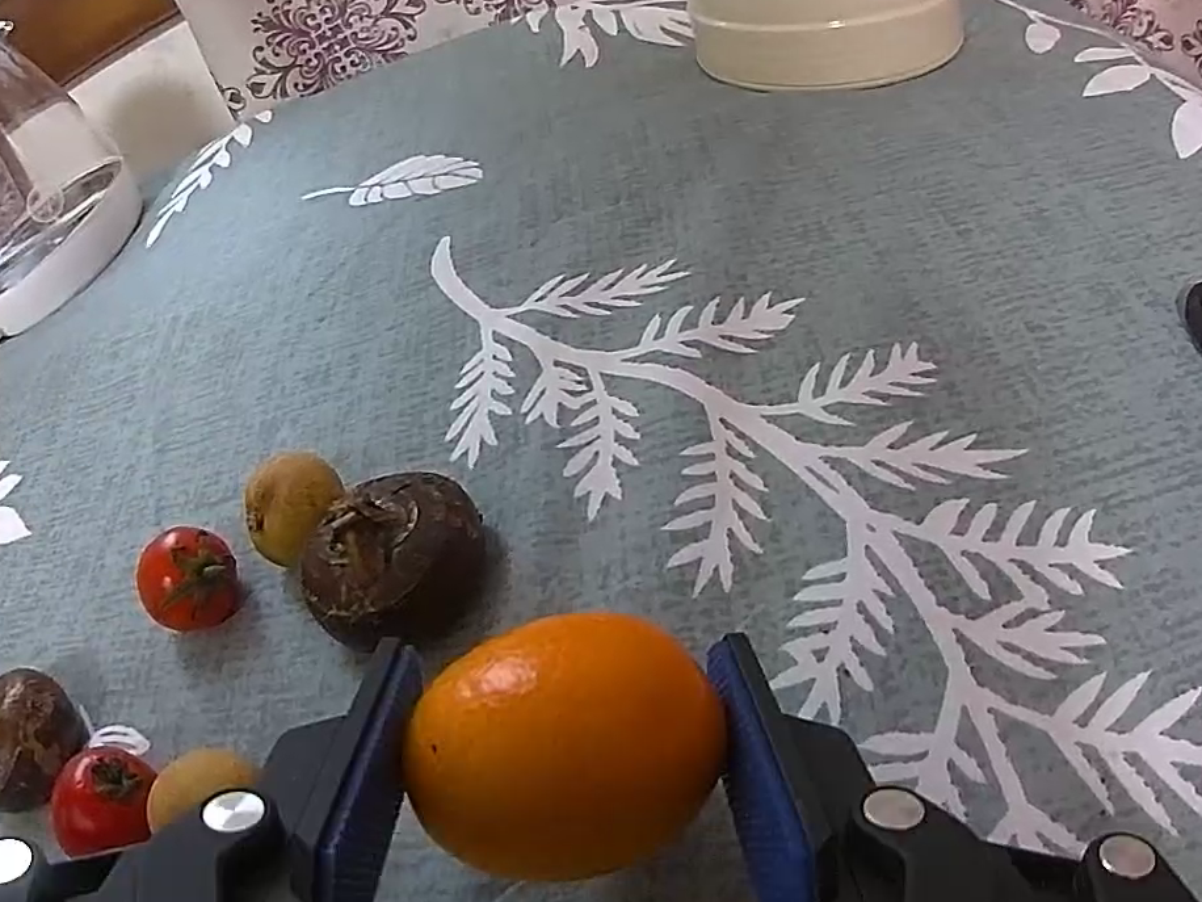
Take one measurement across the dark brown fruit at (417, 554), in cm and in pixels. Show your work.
Real size ~ 4.0 cm
Endpoints: (299, 567), (484, 548)
Size in pixels = sqrt((484 - 299)**2 + (567 - 548)**2) = 186 px
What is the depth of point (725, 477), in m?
0.168
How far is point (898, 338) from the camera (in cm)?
18.0
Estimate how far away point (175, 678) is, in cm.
18.1
